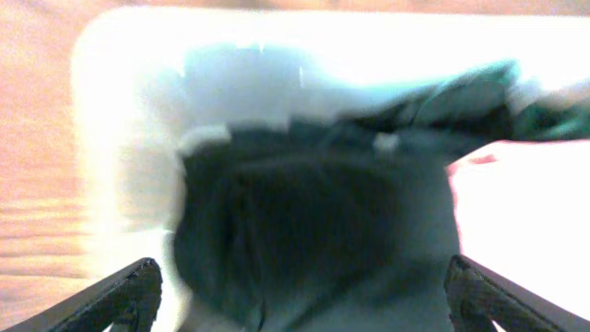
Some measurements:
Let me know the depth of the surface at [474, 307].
~80 millimeters
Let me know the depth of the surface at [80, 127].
~251 millimeters
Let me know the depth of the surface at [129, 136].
~258 millimeters
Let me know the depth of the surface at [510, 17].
~384 millimeters
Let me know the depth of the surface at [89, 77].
~260 millimeters
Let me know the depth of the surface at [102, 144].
~253 millimeters
